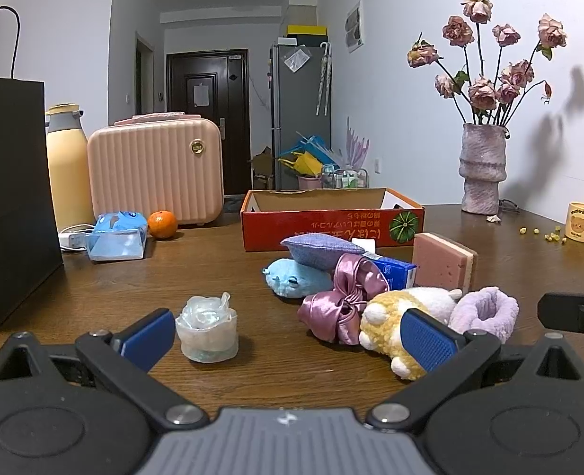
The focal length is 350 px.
**Question:** What is the direct line distance between the spot at (516, 389) and the spot at (335, 168), in centimetres?
**Answer:** Somewhere around 270.4 centimeters.

**Question:** depth of the spot at (39, 337)
(Unit: centimetres)
**Answer:** I'd estimate 32.8 centimeters.

**Question:** Distance from camera: which is greater, the spot at (136, 70) or the spot at (335, 168)?
**Answer:** The spot at (136, 70) is the more distant one.

**Question:** Where along the depth axis is the spot at (265, 257), counting from the camera, in centimetres?
**Answer:** Close to 59.2 centimeters.

**Question:** Give me the depth of the spot at (27, 273). (Unit: centimetres)
**Answer:** It's about 42.1 centimeters away.

**Question:** Estimate how far from the lens the spot at (48, 82) is. (Unit: centimetres)
**Answer:** Somewhere near 231.8 centimeters.

**Question:** How far apart are the spot at (48, 82) and the spot at (39, 337) in real space, point to point, in centimetres?
**Answer:** Close to 306.3 centimeters.

**Question:** Can you estimate how far the spot at (265, 257) is from the spot at (27, 273), in centimetres?
**Answer:** Best guess: 39.2 centimeters.

